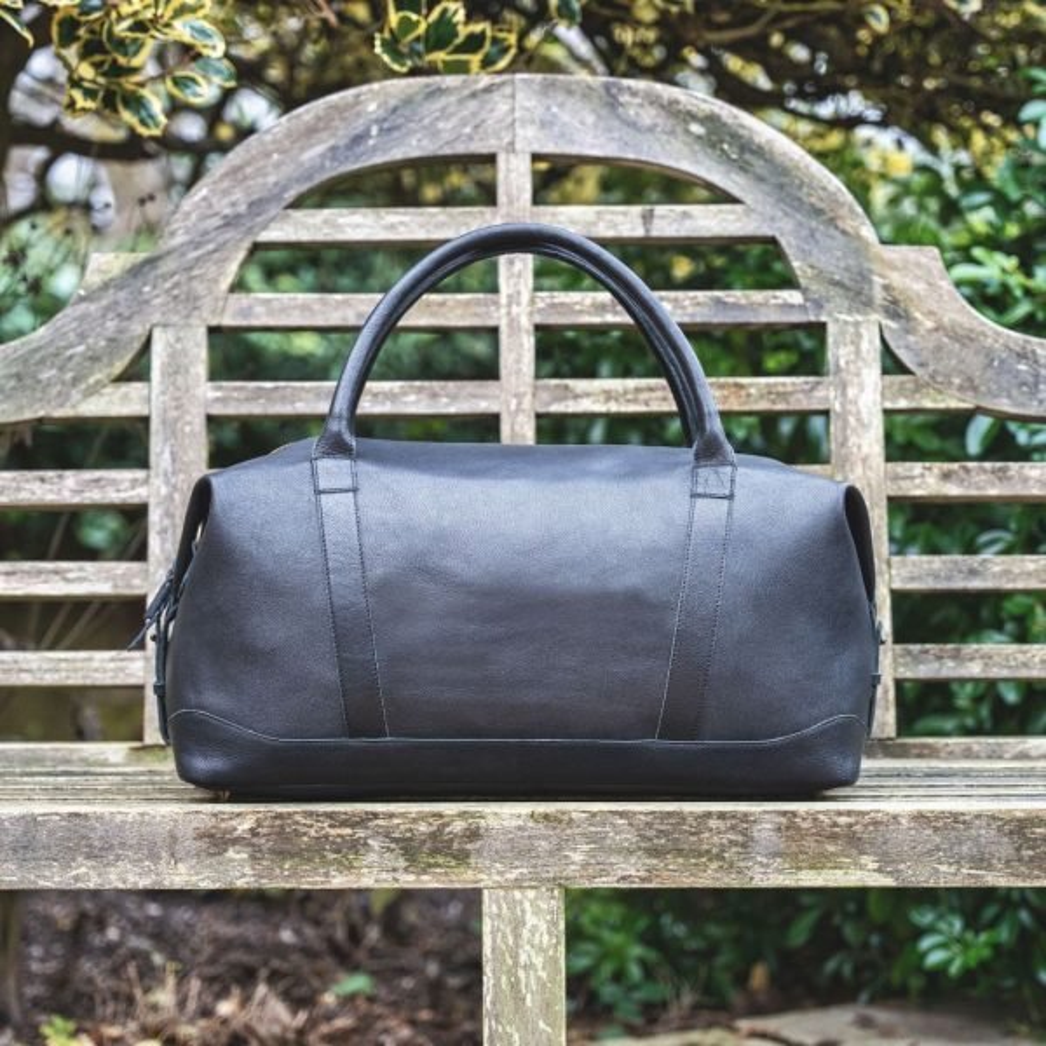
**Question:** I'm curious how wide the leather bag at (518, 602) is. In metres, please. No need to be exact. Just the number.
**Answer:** 0.5

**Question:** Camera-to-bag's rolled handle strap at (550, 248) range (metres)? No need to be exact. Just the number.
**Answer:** 1.6

